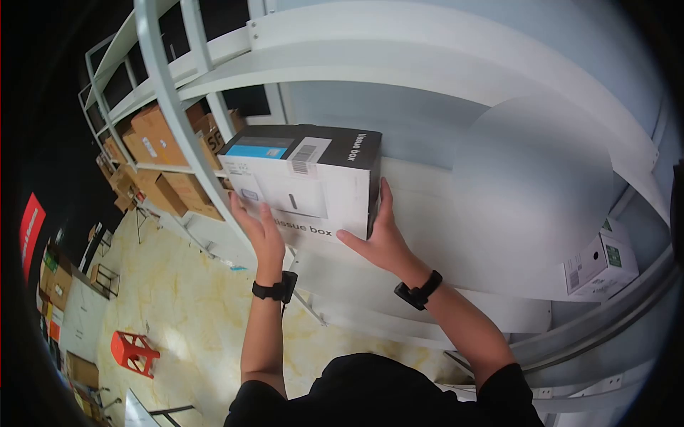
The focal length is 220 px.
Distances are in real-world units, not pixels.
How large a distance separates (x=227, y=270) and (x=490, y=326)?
2.06 metres

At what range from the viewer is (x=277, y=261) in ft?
1.25

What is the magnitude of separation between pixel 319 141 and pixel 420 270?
0.27 meters

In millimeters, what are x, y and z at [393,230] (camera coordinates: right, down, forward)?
(66, 23, 370)

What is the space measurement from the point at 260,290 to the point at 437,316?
0.33 metres

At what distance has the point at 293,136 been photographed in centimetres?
35.2

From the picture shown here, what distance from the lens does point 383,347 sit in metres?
1.21

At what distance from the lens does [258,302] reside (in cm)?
36.4

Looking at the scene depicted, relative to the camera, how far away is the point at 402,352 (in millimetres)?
1209

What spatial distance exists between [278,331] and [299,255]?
48.2 centimetres

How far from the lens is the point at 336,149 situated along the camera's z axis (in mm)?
319

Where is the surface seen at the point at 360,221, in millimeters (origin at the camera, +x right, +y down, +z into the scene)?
(11, 9, 390)

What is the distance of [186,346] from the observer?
3.821 ft

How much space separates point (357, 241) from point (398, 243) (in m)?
0.07

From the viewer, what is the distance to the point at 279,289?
15.54 inches

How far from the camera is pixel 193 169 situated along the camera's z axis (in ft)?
1.05

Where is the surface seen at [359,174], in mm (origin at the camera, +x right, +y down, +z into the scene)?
(8, -58, 303)

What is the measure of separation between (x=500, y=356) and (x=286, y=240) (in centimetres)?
50.8
